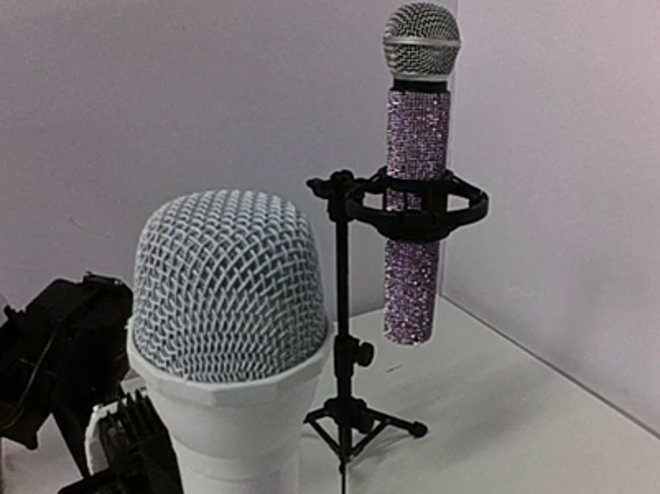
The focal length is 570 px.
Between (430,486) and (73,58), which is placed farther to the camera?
(73,58)

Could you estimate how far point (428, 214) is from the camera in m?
0.367

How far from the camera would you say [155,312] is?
115mm

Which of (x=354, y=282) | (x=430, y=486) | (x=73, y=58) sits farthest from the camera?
(x=354, y=282)

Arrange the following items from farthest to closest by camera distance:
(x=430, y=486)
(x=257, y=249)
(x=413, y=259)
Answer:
1. (x=430, y=486)
2. (x=413, y=259)
3. (x=257, y=249)

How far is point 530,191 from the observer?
0.747 metres

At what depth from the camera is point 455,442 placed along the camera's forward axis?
1.962 ft

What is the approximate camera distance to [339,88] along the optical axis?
761mm

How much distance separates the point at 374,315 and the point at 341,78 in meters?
0.367

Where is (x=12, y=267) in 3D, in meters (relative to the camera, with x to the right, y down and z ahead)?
(-0.391, 0.017, 0.624)

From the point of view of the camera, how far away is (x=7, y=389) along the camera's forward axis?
13.38 inches

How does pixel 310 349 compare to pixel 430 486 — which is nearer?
pixel 310 349

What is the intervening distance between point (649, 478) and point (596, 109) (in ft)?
1.437

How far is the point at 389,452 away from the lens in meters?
0.589

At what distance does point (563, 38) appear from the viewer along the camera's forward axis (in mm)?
644

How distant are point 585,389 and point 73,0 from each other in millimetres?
813

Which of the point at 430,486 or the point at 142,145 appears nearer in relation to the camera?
the point at 430,486

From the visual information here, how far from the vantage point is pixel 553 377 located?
0.701 metres

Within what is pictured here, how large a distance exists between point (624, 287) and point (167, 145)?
589mm

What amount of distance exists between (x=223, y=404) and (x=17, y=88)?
60.4 cm

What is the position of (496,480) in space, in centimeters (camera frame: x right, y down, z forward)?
(17.1, 24.2, 53.6)

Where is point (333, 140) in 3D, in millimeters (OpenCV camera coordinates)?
(3, -148, 781)

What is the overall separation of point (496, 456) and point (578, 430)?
0.117m
